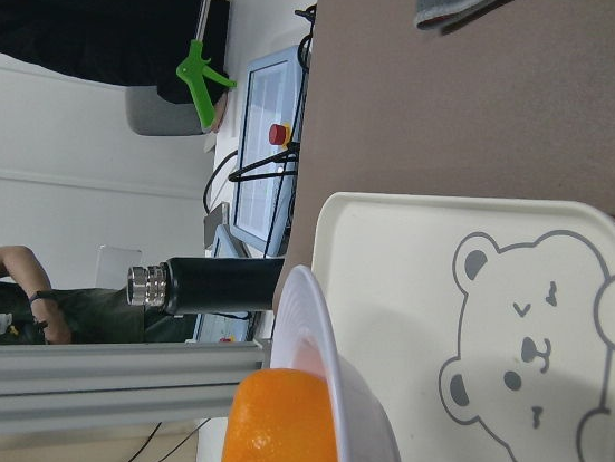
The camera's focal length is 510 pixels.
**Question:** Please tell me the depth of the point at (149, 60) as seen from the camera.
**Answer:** Close to 98 cm.

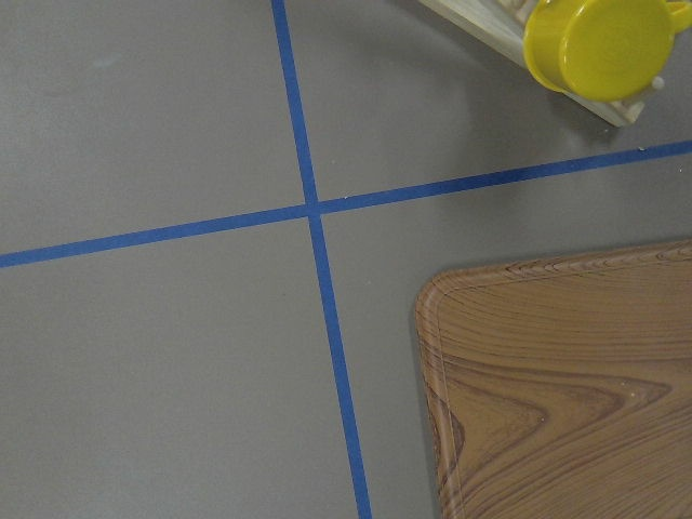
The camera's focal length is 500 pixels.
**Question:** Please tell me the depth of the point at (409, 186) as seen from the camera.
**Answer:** Close to 39 cm.

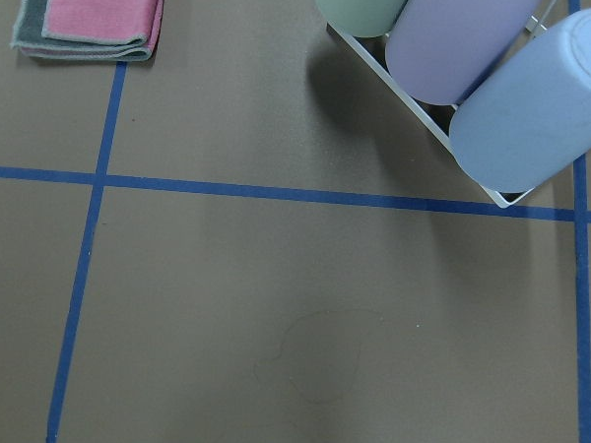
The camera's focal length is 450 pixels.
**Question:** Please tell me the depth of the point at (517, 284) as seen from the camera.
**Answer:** Close to 36 cm.

